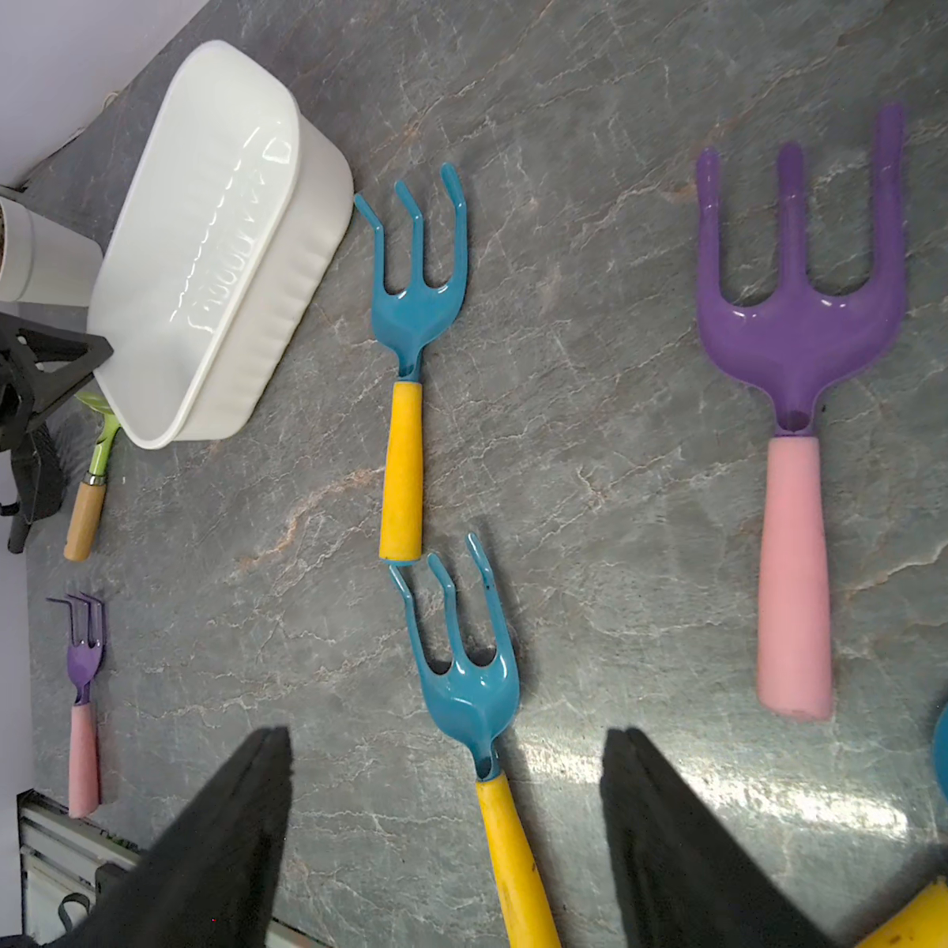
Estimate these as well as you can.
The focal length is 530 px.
Seen from the camera, would moving leftward make the gripper's sideways miss of the pink handle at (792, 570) worse?

yes

In the camera image, which side of the pink handle, left or right, is the one nearer the gripper?

left

